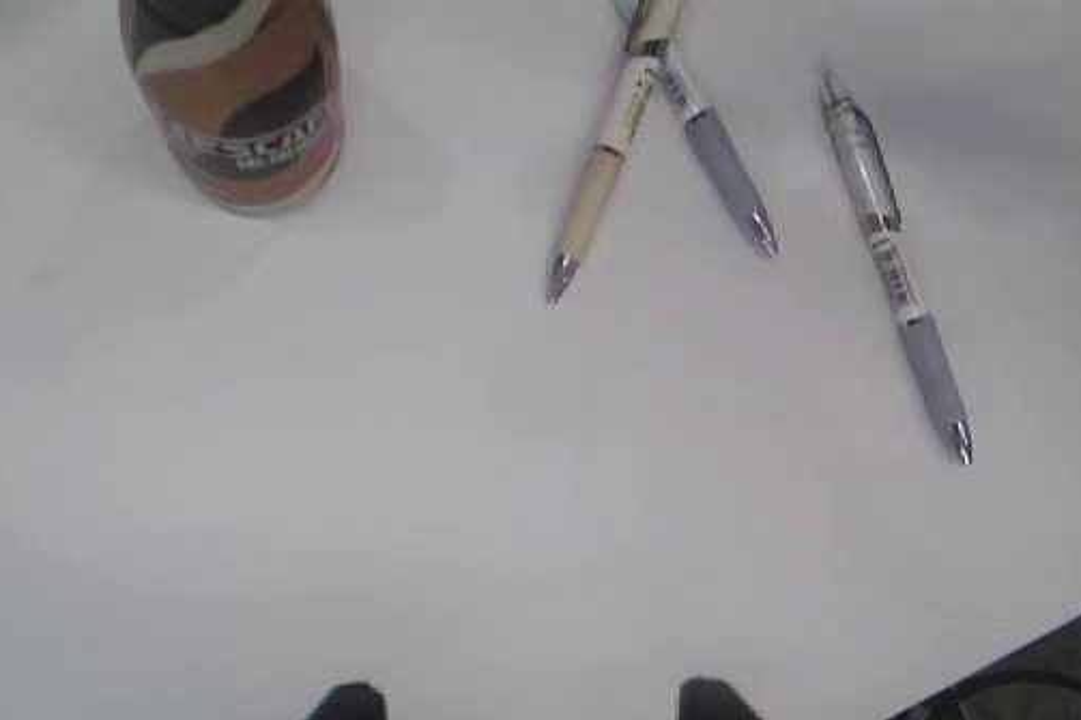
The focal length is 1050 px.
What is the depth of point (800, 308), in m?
0.39
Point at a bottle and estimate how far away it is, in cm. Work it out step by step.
Pixel: (237, 76)
Endpoints: (149, 106), (340, 106)
Span in pixels = 340 - 149 = 191 px
Real span: about 5.4 cm
Depth = focal length * real span / span in pixels = 1050 * 5.4 / 191 = 29.7 cm
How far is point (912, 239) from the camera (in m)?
0.39
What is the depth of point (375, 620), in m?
0.36
